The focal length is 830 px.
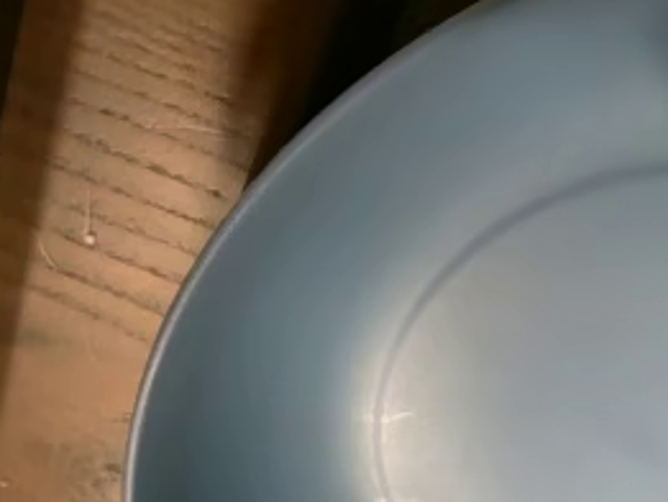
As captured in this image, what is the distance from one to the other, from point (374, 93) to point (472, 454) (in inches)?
3.92

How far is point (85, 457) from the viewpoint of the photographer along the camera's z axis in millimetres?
189

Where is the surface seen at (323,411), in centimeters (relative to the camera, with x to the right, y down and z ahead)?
(-0.2, 3.3, 17.2)

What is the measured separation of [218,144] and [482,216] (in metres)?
0.052

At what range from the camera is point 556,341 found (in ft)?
0.562

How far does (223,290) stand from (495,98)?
5.2 centimetres

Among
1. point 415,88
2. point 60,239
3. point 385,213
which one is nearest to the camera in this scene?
point 415,88

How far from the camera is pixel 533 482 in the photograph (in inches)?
7.20

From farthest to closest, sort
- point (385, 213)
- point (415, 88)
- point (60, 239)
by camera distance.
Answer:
point (60, 239)
point (385, 213)
point (415, 88)

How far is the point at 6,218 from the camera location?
0.171 meters

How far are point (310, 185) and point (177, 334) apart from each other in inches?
1.16

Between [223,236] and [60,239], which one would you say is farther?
[60,239]

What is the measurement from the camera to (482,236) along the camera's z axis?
163mm

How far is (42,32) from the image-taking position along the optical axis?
0.158 m

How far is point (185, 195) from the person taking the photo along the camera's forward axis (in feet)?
0.548

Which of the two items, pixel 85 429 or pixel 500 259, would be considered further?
pixel 85 429

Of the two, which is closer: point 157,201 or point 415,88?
point 415,88

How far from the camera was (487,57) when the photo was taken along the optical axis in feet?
0.401

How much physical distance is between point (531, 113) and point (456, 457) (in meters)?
0.076

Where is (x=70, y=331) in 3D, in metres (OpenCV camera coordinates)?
(-0.058, 0.018, 0.178)

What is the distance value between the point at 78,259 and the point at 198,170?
0.033m

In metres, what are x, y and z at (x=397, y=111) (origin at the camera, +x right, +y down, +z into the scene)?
(0.009, -0.019, 0.119)

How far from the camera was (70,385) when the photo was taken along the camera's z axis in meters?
0.183
